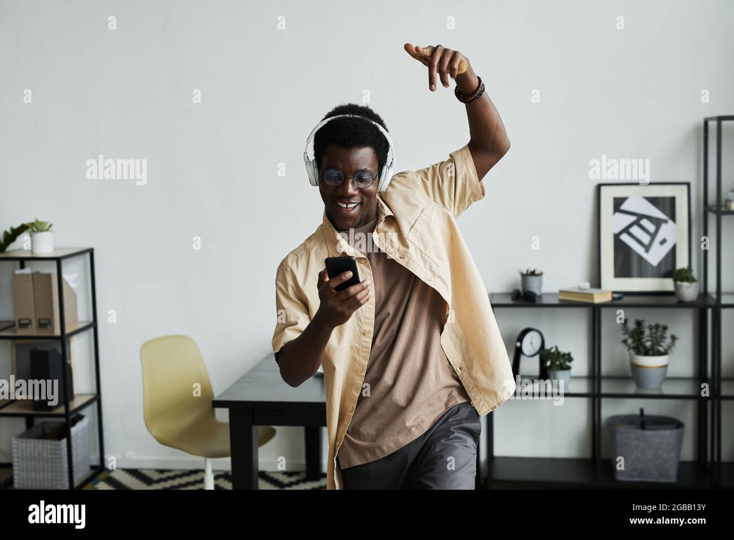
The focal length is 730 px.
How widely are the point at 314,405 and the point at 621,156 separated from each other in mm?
1843

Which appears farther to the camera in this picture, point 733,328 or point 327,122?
point 733,328

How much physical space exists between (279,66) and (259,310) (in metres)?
1.16

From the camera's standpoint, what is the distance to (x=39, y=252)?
3350mm

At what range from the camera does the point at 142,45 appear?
11.5 ft

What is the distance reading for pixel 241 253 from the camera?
3.53 meters

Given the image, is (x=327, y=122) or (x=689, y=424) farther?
(x=689, y=424)

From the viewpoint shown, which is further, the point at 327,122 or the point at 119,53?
the point at 119,53

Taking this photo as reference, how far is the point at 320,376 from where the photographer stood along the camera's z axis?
9.25 ft

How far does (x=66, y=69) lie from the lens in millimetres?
3553

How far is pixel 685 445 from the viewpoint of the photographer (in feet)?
11.2

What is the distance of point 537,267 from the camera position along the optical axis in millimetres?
3396

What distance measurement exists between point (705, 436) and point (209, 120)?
2.73 metres

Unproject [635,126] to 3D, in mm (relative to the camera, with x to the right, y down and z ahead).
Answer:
(1209, -647, 3287)

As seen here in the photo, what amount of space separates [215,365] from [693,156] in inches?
96.3

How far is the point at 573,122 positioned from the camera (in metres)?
3.31

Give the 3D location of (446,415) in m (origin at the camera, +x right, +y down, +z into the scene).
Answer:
(0.15, 0.27, 1.37)

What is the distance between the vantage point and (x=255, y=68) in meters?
3.43

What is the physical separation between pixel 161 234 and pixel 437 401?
251cm

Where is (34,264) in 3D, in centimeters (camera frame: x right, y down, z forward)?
(-169, -3, 370)

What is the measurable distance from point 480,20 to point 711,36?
102 centimetres
